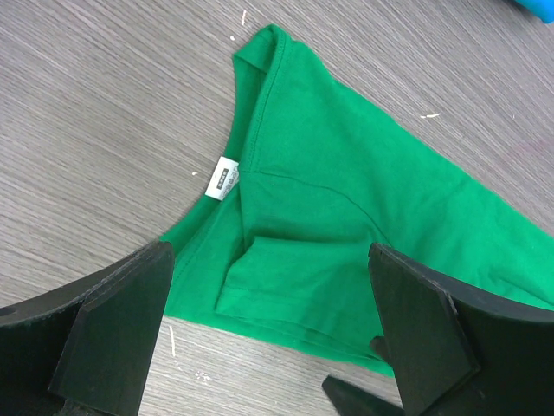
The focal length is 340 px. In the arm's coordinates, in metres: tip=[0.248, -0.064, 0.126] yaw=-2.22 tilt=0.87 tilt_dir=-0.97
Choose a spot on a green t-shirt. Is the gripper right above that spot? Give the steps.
Green t-shirt: pixel (346, 191)
Where the gripper would land: (222, 227)
Offset right in the picture ≈ 0.106 m
Offset up in the picture ≈ 0.025 m
Picture right, in the arm's axes = (cos(yaw), sin(yaw)) = (cos(-2.22), sin(-2.22)) = (-0.605, -0.797)
Picture up, in the arm's axes = (-sin(yaw), cos(yaw)) = (0.797, -0.605)
Move = offset right × picture right + offset up × picture up = 0.106 × (-0.605, -0.797) + 0.025 × (0.797, -0.605) = (-0.044, -0.100) m
New position = tip + move = (0.248, -0.064) + (-0.044, -0.100) = (0.204, -0.164) m
Length of the move = √((-0.044)² + (-0.100)²) = 0.109 m
Lined up (within 0.02 m)? 0.109 ≥ 0.02, so no
